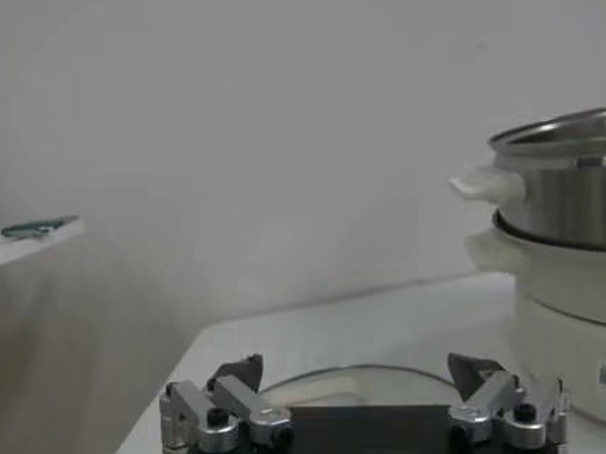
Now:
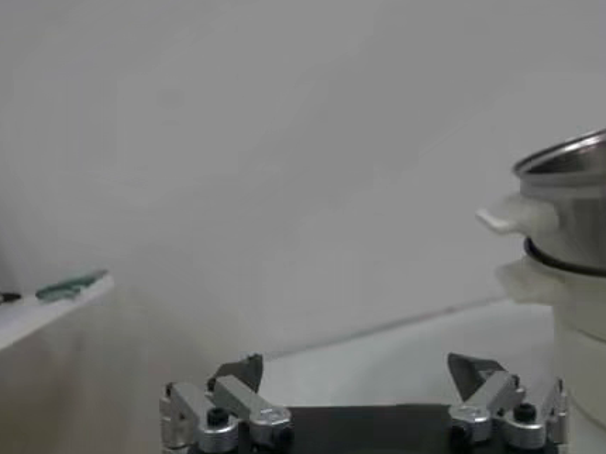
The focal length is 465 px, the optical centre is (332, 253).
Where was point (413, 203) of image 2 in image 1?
[392, 172]
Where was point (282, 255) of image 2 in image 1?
[257, 214]
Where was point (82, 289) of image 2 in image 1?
[50, 231]
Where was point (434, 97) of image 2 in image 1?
[421, 66]
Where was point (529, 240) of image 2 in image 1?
[497, 212]
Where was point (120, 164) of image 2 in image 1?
[96, 107]
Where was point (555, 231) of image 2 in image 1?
[522, 201]
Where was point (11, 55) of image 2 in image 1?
out of view
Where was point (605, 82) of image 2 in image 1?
[590, 66]
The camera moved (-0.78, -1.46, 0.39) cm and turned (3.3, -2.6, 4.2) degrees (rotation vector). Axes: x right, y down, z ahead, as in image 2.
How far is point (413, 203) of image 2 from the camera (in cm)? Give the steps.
In image 1: (392, 172)
Lens distortion: small
With the camera's turn undone = (392, 172) rotated by (-3.3, 2.6, -4.2) degrees = (408, 194)
Disparity in y = 194 - 203 = -9 px, too small to triangulate
Estimated depth ≈ 67.9 cm
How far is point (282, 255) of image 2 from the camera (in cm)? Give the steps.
In image 1: (257, 214)
Lens distortion: small
With the camera's turn undone = (257, 214) rotated by (-3.3, 2.6, -4.2) degrees = (277, 246)
Disparity in y = 246 - 255 = -9 px, too small to triangulate
Estimated depth ≈ 70.5 cm
